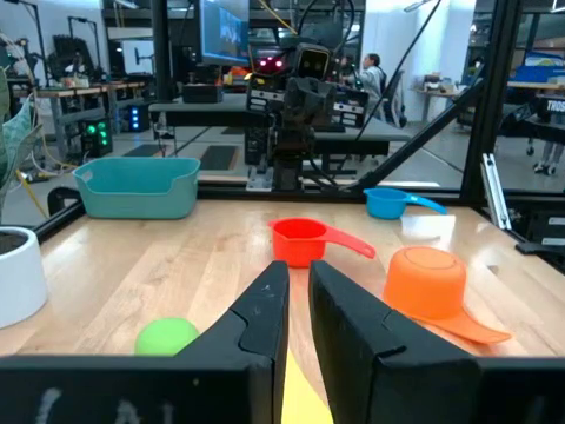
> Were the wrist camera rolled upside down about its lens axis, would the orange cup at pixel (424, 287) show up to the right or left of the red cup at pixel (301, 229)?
Left.
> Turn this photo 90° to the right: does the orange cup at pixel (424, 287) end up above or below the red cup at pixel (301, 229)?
Below.
